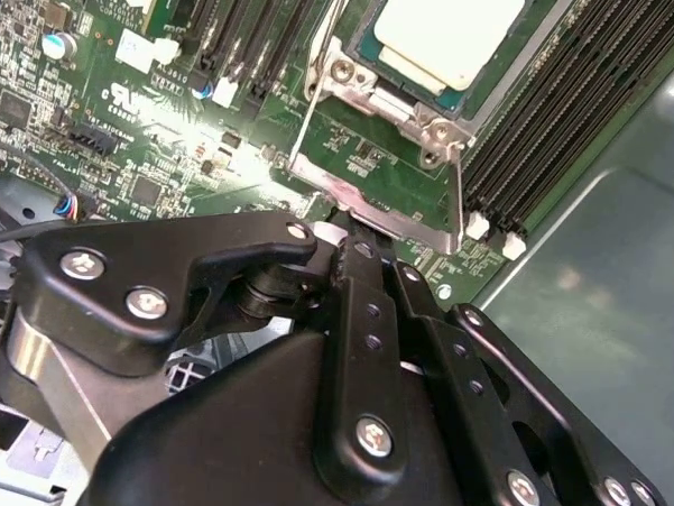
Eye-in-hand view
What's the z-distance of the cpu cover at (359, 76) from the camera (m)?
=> Close to 0.168m.
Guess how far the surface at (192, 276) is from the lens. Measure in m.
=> 0.083m.
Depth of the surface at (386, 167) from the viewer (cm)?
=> The surface at (386, 167) sits about 19.1cm away.
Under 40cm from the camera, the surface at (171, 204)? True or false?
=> true
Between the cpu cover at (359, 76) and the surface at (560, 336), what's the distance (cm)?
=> It comes to 12.5cm.
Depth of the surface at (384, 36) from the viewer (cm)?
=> The camera is 15.8cm from the surface at (384, 36).
